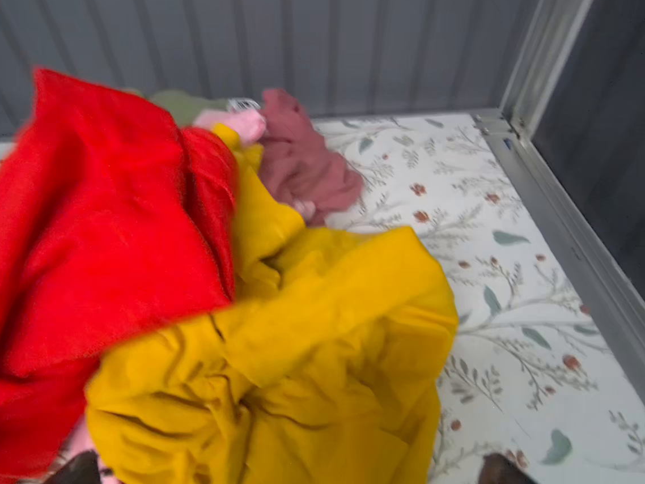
**Measure the sideways offset of the cloth at pixel (x=262, y=413) from the jaws. In millimeters, please. Format: JSON Positive means right.**
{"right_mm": -15}

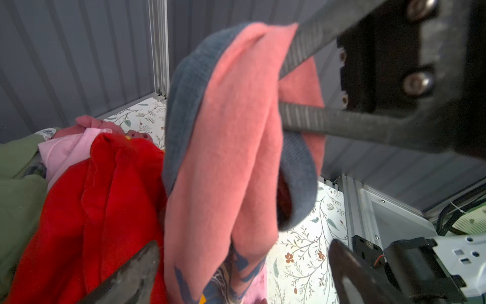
**Measure the sideways offset of the red garment at pixel (x=107, y=200) from the jaws. In millimeters, please. Format: JSON Positive means right.**
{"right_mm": -141}

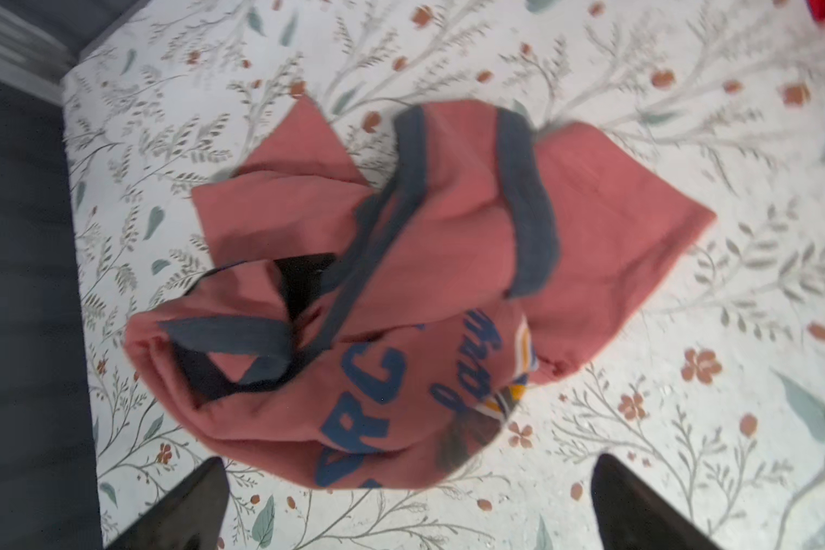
**Measure the sideways offset of the cloth at pixel (x=355, y=384) from the jaws. In millimeters, please. Format: JSON Count right as positive.**
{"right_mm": -19}

